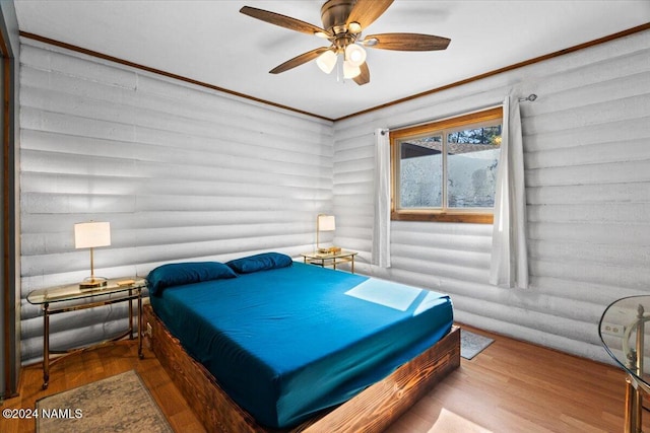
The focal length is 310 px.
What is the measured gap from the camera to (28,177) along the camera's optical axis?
8.23 feet

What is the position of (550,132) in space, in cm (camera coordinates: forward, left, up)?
(284, -208, 78)

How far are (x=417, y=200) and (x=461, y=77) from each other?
4.96ft

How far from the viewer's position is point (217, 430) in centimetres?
167

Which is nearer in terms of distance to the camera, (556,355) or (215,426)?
(215,426)

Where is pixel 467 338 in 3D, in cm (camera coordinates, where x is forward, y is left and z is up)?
(310, -143, -123)

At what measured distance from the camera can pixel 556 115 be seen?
280cm

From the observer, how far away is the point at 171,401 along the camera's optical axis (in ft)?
6.81

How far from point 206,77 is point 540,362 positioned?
4.20 metres

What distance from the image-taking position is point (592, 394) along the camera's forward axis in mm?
2158

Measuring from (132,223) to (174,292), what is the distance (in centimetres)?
93

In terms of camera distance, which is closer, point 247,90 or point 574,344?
point 574,344

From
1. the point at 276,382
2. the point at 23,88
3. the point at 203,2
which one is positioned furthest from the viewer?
the point at 23,88

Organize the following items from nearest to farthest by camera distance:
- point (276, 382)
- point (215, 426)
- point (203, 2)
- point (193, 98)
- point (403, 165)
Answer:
point (276, 382) → point (215, 426) → point (203, 2) → point (193, 98) → point (403, 165)

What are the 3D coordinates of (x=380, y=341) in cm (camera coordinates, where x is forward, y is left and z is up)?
(184, -33, -75)

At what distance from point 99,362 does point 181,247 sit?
1.22m

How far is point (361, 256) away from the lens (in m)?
4.59

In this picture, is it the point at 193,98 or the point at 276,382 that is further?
the point at 193,98

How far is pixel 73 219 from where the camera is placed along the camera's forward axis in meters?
2.70

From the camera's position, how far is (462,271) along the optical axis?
3480mm

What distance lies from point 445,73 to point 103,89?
11.0 ft

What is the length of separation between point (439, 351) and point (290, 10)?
272 centimetres

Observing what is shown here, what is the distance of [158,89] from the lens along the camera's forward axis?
3.21 metres
